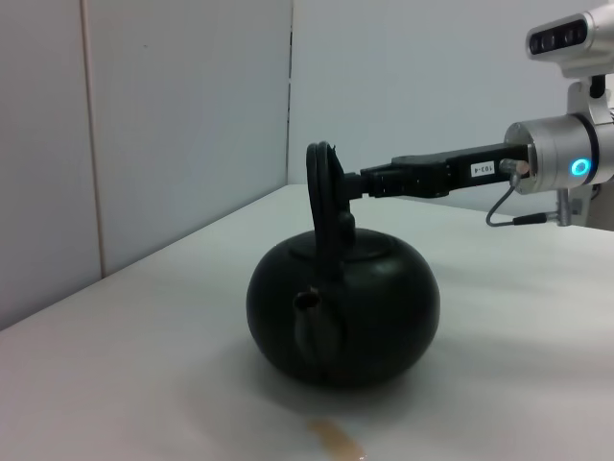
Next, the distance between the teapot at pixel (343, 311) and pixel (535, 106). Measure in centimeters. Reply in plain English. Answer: The teapot at pixel (343, 311) and pixel (535, 106) are 50.5 cm apart.
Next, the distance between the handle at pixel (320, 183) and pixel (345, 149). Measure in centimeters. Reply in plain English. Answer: The handle at pixel (320, 183) and pixel (345, 149) are 48.2 cm apart.
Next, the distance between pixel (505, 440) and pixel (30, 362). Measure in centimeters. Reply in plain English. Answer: Pixel (505, 440) and pixel (30, 362) are 32.3 cm apart.
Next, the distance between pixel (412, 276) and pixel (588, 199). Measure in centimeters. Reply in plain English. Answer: Pixel (412, 276) and pixel (588, 199) are 146.8 cm apart.
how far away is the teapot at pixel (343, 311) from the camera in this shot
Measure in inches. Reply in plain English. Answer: The teapot at pixel (343, 311) appears at a camera distance of 14.4 in.
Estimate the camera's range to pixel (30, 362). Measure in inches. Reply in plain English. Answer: Seen from the camera, pixel (30, 362) lies at a depth of 16.5 in.
